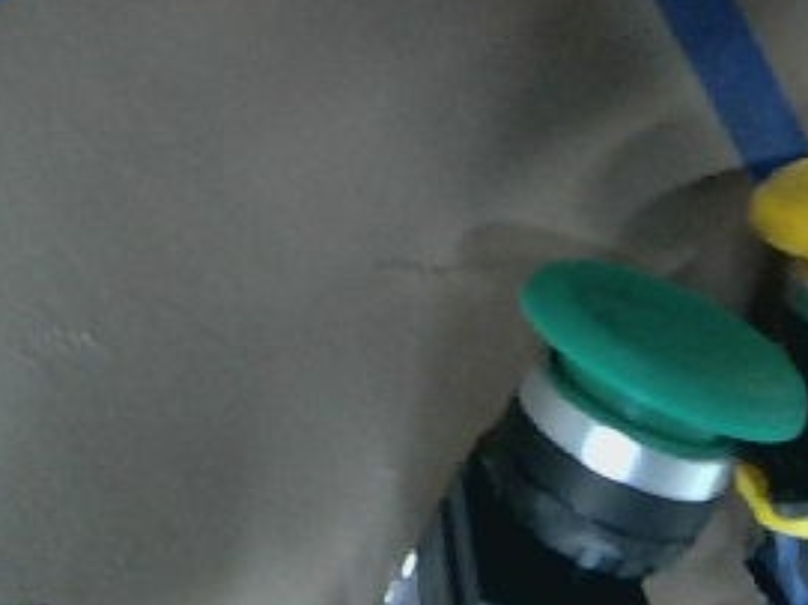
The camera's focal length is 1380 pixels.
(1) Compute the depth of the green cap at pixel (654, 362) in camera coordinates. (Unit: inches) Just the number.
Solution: 6.4
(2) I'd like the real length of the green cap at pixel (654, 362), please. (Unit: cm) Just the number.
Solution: 3.7
